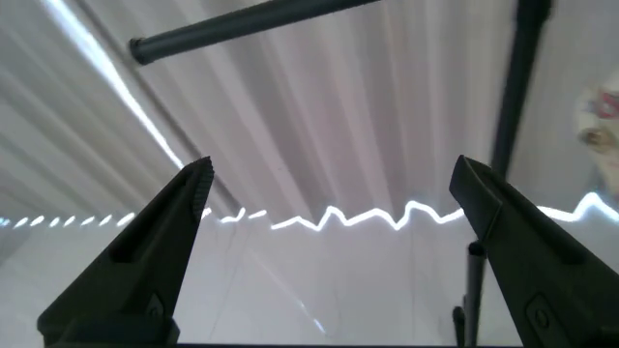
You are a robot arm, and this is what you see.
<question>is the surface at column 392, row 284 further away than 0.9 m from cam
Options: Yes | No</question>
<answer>Yes</answer>
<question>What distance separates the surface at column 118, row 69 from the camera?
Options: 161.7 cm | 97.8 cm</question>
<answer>97.8 cm</answer>
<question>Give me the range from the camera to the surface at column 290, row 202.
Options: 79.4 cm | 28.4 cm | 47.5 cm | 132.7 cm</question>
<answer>132.7 cm</answer>
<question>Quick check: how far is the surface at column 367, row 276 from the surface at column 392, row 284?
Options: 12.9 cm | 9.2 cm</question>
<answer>9.2 cm</answer>
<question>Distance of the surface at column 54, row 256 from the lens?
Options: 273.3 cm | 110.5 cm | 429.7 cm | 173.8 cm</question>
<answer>173.8 cm</answer>
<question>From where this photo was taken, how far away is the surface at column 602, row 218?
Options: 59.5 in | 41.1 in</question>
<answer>41.1 in</answer>
